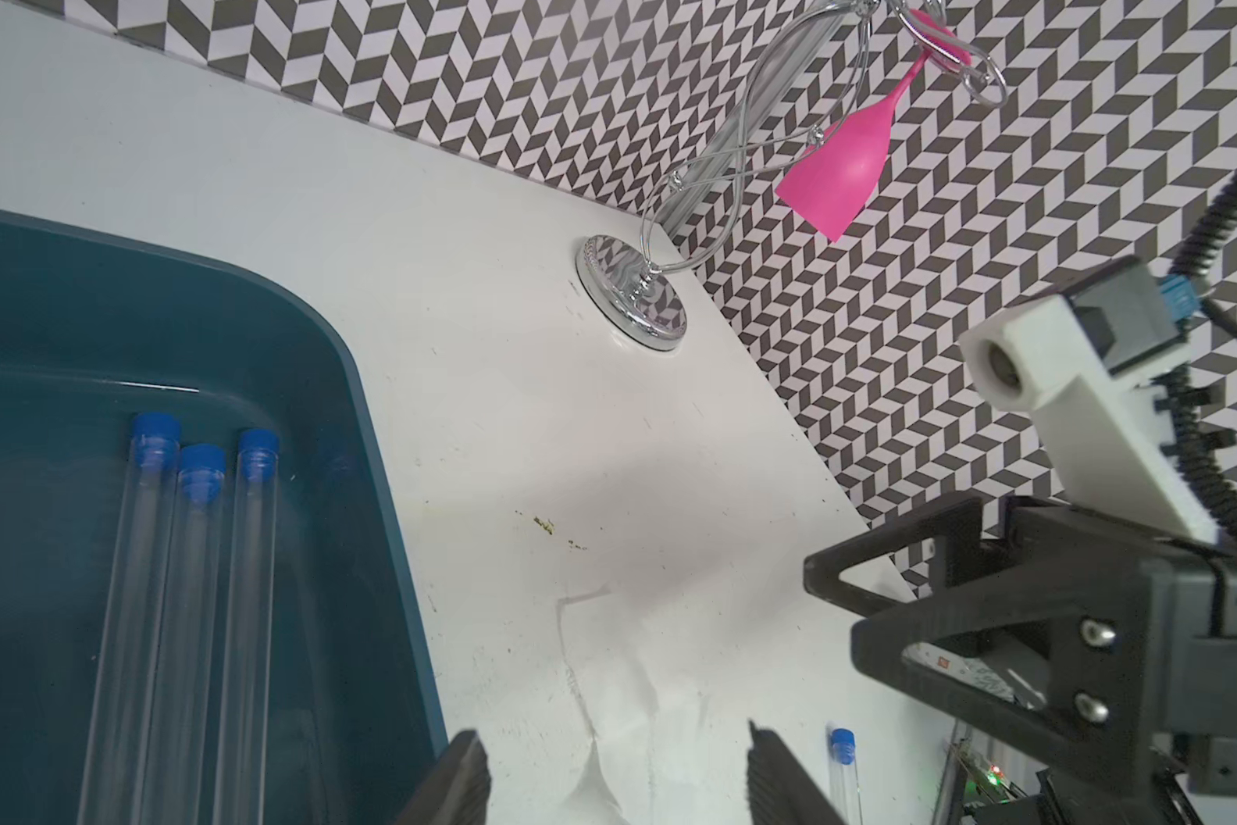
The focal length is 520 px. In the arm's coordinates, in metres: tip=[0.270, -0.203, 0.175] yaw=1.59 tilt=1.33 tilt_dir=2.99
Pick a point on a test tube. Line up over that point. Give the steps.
Test tube: at (253, 540)
Where the gripper would land: below the image
Offset right in the image ≈ -0.071 m
Offset up in the image ≈ 0.105 m
Image right, in the arm's axes = (cos(yaw), sin(yaw)) = (cos(1.59), sin(1.59)) = (-0.019, 1.000)
Image up, in the arm's axes = (-sin(yaw), cos(yaw)) = (-1.000, -0.019)
Move = offset right * image right + offset up * image up = -0.071 * (-0.019, 1.000) + 0.105 * (-1.000, -0.019) = (-0.104, -0.073) m
Target = tip + move = (0.270, -0.203) + (-0.104, -0.073) = (0.166, -0.276) m
Distance to move = sqrt((-0.104)^2 + (-0.073)^2) = 0.127 m
Lined up before the move (within 0.02 m)? 0.127 >= 0.02, so no
